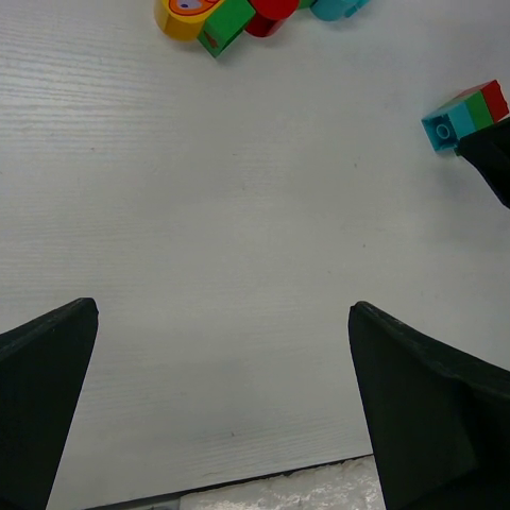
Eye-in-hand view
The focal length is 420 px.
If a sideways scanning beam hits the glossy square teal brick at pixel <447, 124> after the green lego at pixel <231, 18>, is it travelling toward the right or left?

right

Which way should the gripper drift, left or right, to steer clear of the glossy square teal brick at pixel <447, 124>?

left

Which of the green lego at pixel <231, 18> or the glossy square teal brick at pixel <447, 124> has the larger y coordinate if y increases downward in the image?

the glossy square teal brick

